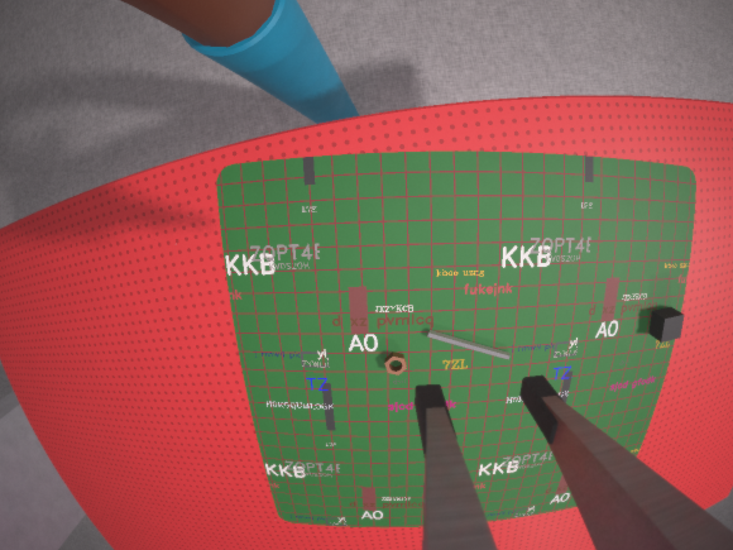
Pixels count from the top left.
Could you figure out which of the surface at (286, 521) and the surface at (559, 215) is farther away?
surface at (286, 521)
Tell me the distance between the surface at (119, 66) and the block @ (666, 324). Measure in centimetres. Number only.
157.1
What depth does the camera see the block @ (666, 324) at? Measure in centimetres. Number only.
26.5
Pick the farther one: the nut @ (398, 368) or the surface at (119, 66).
surface at (119, 66)
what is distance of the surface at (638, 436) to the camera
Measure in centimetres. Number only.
32.4
